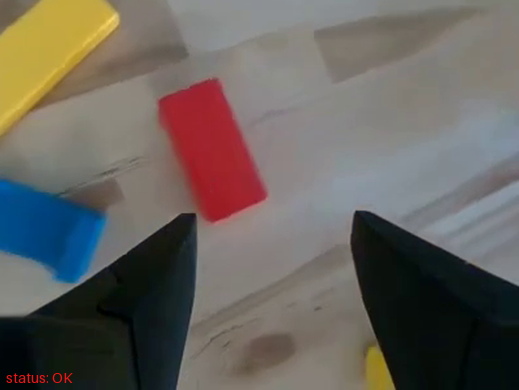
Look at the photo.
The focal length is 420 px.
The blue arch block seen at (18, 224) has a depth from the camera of 18 cm.
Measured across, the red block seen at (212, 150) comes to 3 cm.
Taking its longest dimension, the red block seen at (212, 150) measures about 6 cm.
